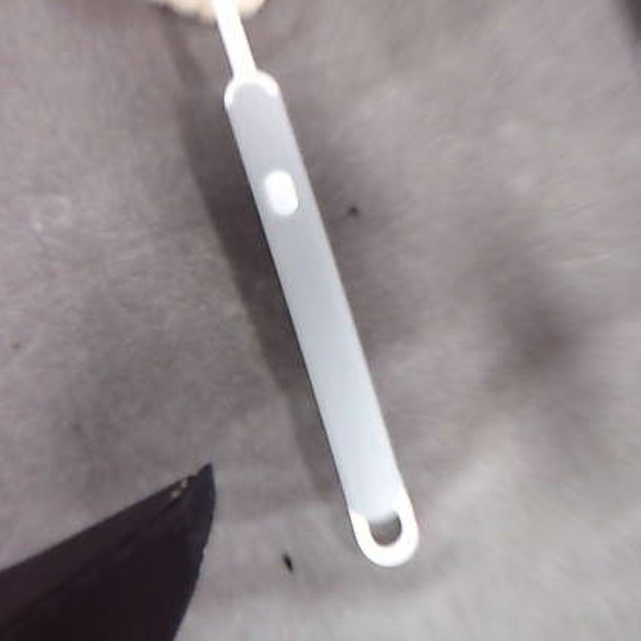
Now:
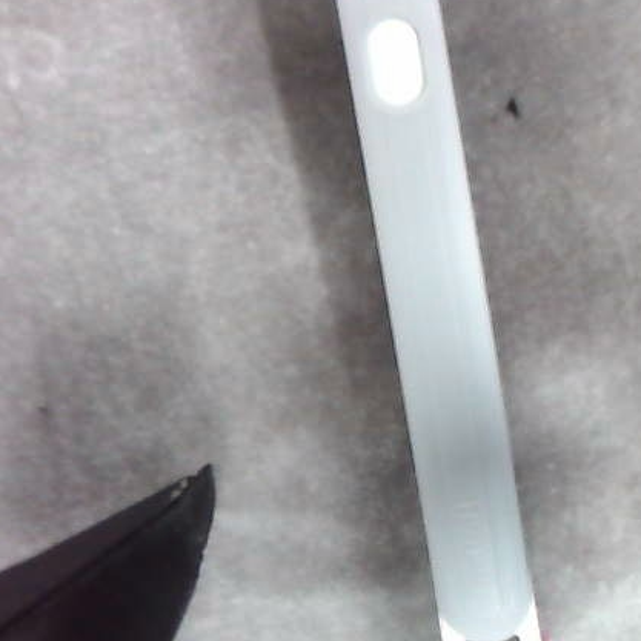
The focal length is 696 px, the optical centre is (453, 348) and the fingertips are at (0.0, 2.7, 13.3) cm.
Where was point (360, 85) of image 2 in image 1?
[262, 207]
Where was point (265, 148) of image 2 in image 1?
[204, 249]
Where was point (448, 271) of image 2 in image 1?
[329, 308]
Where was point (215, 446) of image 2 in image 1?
[194, 434]
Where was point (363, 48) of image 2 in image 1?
[262, 187]
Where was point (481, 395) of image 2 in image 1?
[358, 375]
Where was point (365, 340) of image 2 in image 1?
[281, 355]
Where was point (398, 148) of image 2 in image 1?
[290, 239]
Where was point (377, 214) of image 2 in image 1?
[282, 279]
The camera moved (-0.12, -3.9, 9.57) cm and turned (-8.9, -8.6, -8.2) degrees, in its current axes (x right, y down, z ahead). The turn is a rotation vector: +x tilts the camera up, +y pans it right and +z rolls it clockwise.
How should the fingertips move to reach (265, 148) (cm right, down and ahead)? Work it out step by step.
Match in image 1: (204, 249)
Lens distortion: small
Without the rotation = (204, 249) rotated by (8.9, 8.6, 8.2) degrees = (333, 114)
Shift in x = 333 − 265 = 68 px
Pixels from centre = 333 − 453 = -120 px
Depth = (focal length × move right − pixels from centre × move ahead) ÷ shift = (696 × (-0.12) − (-120) × 9.57) ÷ 68 = (-83.52 − (-1148.4)) ÷ 68 = 1064.88 ÷ 68 = 15.7 cm
Right of the camera = (x − centre x) × depth ÷ focal length = (265 − 453) × 15.7 ÷ 696 = -4.2 cm
Down from the camera = (y − centre y) × depth ÷ focal length = (148 − 348) × 15.7 ÷ 696 = -4.5 cm
Offset = (right, down, depth) − fingertips = (-4.2, -4.5, 15.7) − (0.0, 2.7, 13.3) = (-4.2, -7.2, 2.4) cm
Would closing now pinch that exact spot? no
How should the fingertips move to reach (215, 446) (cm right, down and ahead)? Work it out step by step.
Match in image 1: (194, 434)
Lens distortion: small
Without the rotation = (194, 434) rotated by (8.9, 8.6, 8.2) degrees = (306, 295)
Shift in y = 295 − 446 = -151 px
Pixels from centre = 295 − 348 = -53 px
Depth = (focal length × move down − pixels from centre × move ahead) ÷ shift = (696 × (-3.9) − (-53) × 9.57) ÷ (-151) = (-2714.4 − (-507.21)) ÷ (-151) = -2207.19 ÷ (-151) = 14.6 cm
Right of the camera = (x − centre x) × depth ÷ focal length = (215 − 453) × 14.6 ÷ 696 = -5.0 cm
Down from the camera = (y − centre y) × depth ÷ focal length = (446 − 348) × 14.6 ÷ 696 = 2.1 cm
Offset = (right, down, depth) − fingertips = (-5.0, 2.1, 14.6) − (0.0, 2.7, 13.3) = (-5.0, -0.6, 1.3) cm
Would closing now pinch that exact spot? maybe
